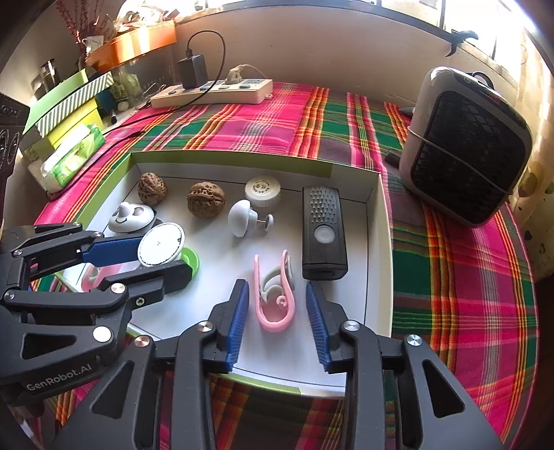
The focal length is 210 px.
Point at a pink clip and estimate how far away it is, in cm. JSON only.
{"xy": [276, 313], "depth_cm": 11.3}
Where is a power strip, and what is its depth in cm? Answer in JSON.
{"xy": [251, 91], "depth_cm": 28.3}
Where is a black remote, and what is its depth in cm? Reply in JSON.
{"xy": [324, 244], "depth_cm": 12.3}
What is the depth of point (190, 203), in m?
0.151
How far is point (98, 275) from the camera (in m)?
0.117
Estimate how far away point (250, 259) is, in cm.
14.4
